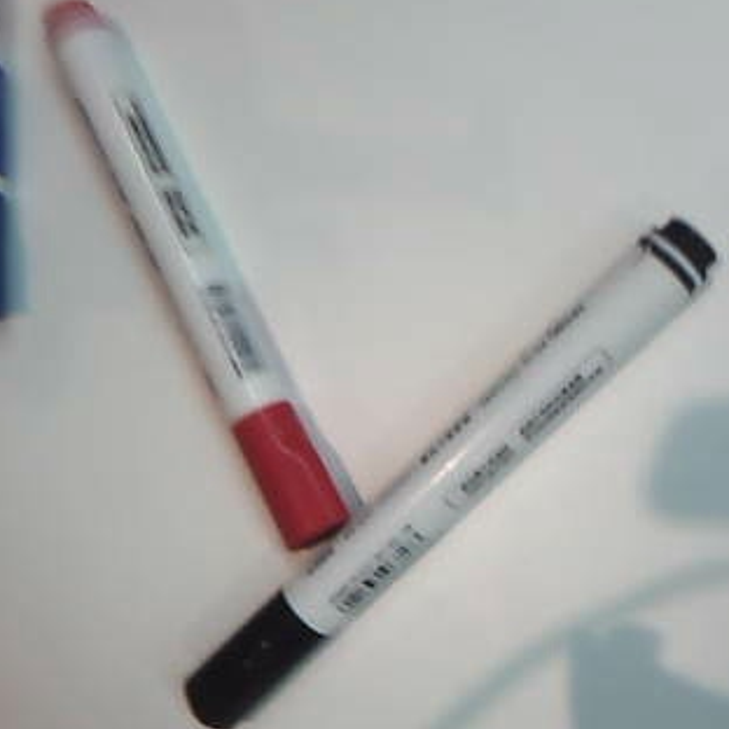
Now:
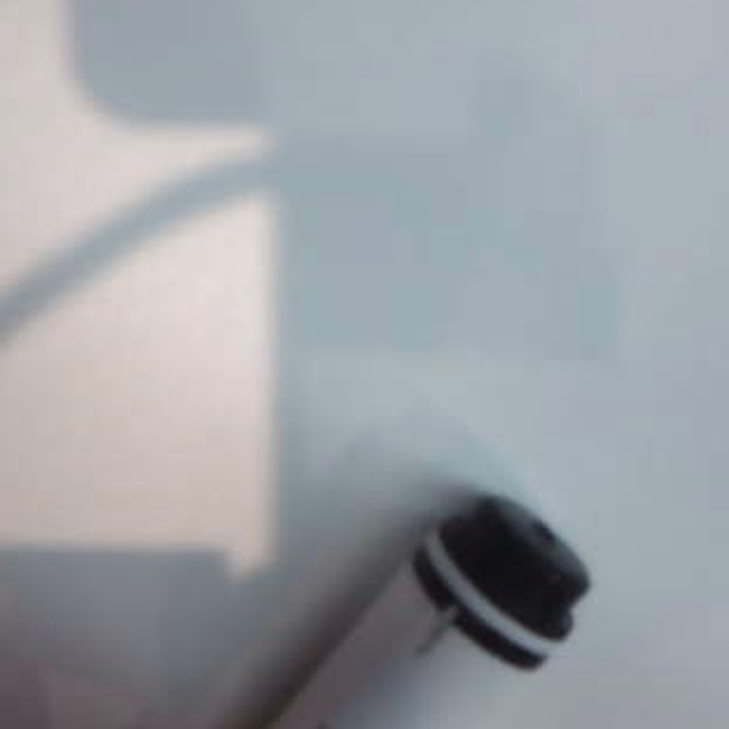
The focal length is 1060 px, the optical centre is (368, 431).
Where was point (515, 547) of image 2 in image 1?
[686, 233]
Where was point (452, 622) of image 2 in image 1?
[652, 254]
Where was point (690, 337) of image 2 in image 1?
out of view
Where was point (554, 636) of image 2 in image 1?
[700, 272]
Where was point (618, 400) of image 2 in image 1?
out of view
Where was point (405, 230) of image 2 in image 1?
[655, 121]
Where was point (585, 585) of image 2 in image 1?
[718, 262]
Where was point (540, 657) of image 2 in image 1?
[692, 279]
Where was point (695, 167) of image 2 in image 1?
out of view
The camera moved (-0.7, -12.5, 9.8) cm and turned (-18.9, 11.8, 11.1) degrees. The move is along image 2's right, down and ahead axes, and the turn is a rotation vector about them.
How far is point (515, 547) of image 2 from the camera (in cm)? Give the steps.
In image 1: (686, 233)
Lens distortion: small
With the camera's turn undone = (686, 233) rotated by (18.9, -11.8, -11.1) degrees = (401, -196)
Disparity in y = -196 - 547 = -743 px
Pixels from centre = -196 - 431 = -627 px
Depth = (focal length * move down - pixels from centre * move ahead) / disparity = (1060 * (-12.5) - (-627) * 9.8) / (-743) = (-13250 - (-6144.6)) / (-743) = -7105.4 / (-743) = 9.6 cm
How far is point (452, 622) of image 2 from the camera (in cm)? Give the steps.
In image 1: (652, 254)
Lens distortion: small
With the camera's turn undone = (652, 254) rotated by (18.9, -11.8, -11.1) degrees = (369, -165)
Disparity in y = -165 - 622 = -787 px
Pixels from centre = -165 - 431 = -596 px
Depth = (focal length * move down - pixels from centre * move ahead) / disparity = (1060 * (-12.5) - (-596) * 9.8) / (-787) = (-13250 - (-5840.8)) / (-787) = -7409.2 / (-787) = 9.4 cm
